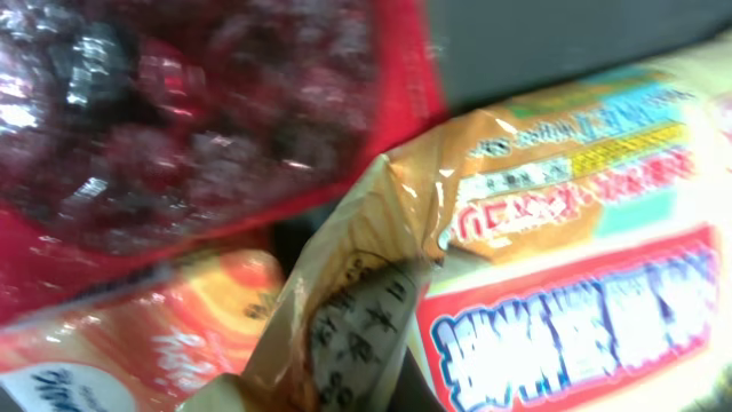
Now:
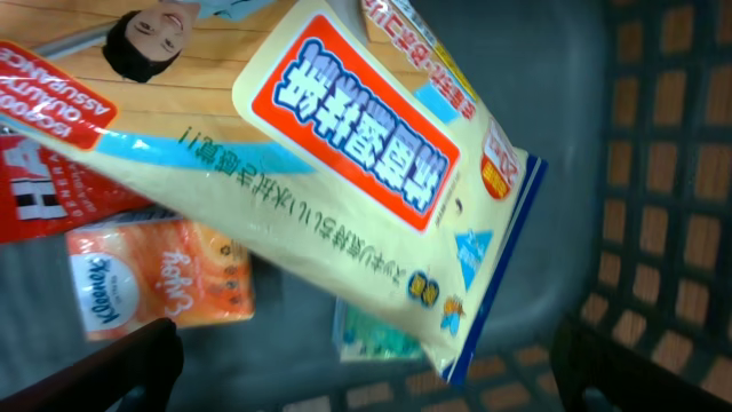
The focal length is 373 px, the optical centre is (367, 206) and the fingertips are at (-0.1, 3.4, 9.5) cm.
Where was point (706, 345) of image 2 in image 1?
out of view
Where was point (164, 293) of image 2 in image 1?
[171, 388]
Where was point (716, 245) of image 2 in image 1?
out of view
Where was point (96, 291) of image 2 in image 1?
[61, 410]
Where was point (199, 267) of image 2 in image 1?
[219, 344]
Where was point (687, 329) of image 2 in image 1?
out of view
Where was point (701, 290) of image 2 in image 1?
out of view
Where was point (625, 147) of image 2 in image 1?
out of view
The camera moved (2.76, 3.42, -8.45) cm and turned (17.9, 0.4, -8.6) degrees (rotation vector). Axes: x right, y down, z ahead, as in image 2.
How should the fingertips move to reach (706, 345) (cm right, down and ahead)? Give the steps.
In image 1: out of view, so can't triangulate
Depth by eye ≈ 18.0 cm
Right of the camera ≈ 16.6 cm
Down from the camera ≈ 6.8 cm
From the fingertips = (right, down, depth) − fingertips = (16.6, 6.8, 18.0) − (-0.1, 3.4, 9.5) = (16.7, 3.4, 8.5) cm
Between the fingers? no
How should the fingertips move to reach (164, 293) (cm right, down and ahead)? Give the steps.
In image 1: (171, 388)
Lens distortion: small
Corrected for the turn = (171, 388) rotated by (-17.9, -0.4, 8.6) degrees = (81, 522)
Shift in y = 522 − 293 = 229 px
Pixels from centre = 522 − 206 = 316 px
Depth = (focal length × move down − pixels from centre × move ahead) ÷ shift = (373 × 3.42 − 316 × (-8.45)) ÷ 229 = (1275.66 − (-2670.2)) ÷ 229 = 3945.86 ÷ 229 = 17.2 cm
Right of the camera = (x − centre x) × depth ÷ focal length = (164 − 367) × 17.2 ÷ 373 = -9.4 cm
Down from the camera = (y − centre y) × depth ÷ focal length = (293 − 206) × 17.2 ÷ 373 = 4.0 cm
From the fingertips = (right, down, depth) − fingertips = (-9.4, 4.0, 17.2) − (-0.1, 3.4, 9.5) = (-9.3, 0.6, 7.7) cm
Between the fingers? no
